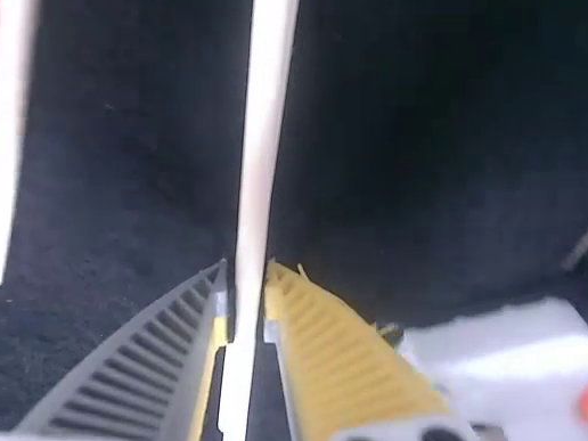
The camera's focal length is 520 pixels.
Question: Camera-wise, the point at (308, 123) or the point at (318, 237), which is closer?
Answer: the point at (308, 123)

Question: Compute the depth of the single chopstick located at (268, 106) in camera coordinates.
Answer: 115 mm

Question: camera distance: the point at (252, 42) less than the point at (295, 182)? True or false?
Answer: true

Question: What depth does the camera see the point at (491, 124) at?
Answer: 134 mm

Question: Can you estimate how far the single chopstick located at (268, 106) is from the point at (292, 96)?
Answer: 11 mm

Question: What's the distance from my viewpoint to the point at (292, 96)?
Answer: 124 mm

